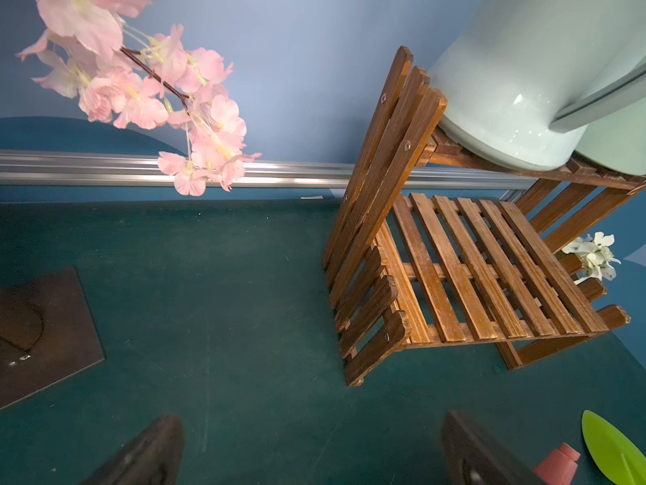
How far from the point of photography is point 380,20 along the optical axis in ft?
1.271

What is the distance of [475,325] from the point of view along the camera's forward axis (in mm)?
279

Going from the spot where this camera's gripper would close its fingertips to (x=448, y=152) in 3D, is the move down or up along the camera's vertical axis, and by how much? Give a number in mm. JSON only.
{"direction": "up", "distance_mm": 125}

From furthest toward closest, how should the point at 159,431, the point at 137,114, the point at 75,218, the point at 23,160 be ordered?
the point at 75,218
the point at 23,160
the point at 137,114
the point at 159,431

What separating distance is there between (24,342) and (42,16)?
0.304 meters

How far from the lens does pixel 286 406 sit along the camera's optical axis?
321mm

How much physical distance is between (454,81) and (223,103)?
0.182 m

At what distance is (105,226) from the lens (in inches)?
15.47

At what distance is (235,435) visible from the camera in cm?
29.0

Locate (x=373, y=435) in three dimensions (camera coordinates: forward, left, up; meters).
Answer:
(0.329, -0.062, -0.226)

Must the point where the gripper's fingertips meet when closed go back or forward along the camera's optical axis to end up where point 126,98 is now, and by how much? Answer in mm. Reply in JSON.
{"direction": "forward", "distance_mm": 86}

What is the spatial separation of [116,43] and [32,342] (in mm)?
314

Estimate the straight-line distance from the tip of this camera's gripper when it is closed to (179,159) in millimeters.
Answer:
199

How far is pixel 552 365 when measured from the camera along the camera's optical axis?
0.469m

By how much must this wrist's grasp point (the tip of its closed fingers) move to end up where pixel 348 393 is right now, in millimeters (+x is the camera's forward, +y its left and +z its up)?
(258, -36, -131)

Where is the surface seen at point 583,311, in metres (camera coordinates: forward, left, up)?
(0.341, -0.319, -0.079)

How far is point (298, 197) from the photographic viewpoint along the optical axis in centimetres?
53.5

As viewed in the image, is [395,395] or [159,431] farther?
[395,395]

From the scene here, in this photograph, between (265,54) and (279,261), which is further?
(279,261)

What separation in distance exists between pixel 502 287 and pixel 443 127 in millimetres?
213

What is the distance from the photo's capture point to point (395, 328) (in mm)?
248

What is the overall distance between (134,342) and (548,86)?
45.2cm

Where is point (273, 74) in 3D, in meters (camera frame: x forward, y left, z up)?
(0.393, 0.071, 0.219)

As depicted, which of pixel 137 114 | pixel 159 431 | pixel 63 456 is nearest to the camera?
pixel 159 431

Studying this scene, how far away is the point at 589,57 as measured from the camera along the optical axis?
18.1 cm

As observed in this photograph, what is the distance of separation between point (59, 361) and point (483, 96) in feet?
1.541

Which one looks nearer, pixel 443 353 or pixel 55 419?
pixel 55 419
